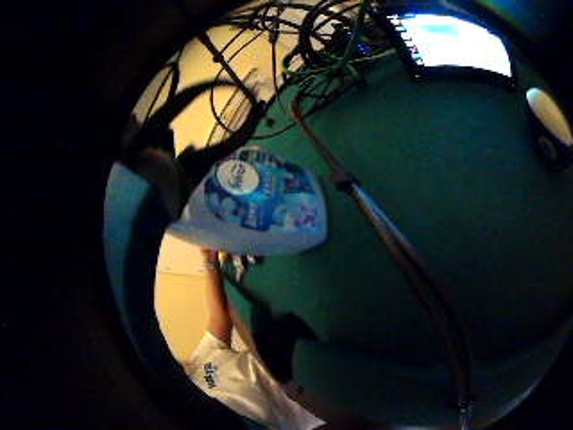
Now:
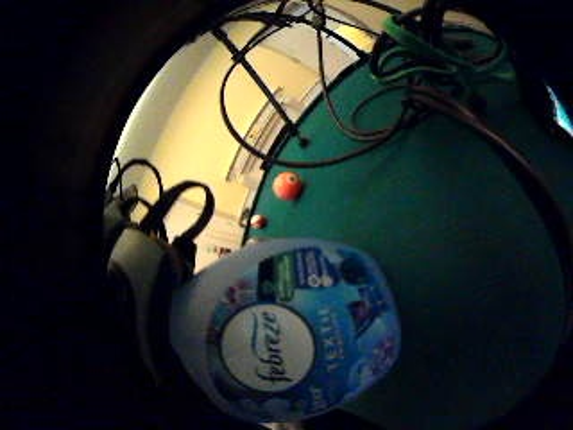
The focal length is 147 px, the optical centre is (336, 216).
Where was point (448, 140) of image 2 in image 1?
[337, 111]
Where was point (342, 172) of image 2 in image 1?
[286, 140]
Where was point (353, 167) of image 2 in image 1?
[291, 135]
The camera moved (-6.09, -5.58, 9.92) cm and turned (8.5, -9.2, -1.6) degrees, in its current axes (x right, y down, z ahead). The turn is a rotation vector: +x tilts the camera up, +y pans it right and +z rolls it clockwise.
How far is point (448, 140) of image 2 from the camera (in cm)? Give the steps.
Same point in image 1: (337, 111)
Lens distortion: too large to triangulate
Depth ≈ 8.9 cm
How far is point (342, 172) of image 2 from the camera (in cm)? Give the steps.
Same point in image 1: (286, 140)
Lens distortion: too large to triangulate
Depth ≈ 19.3 cm
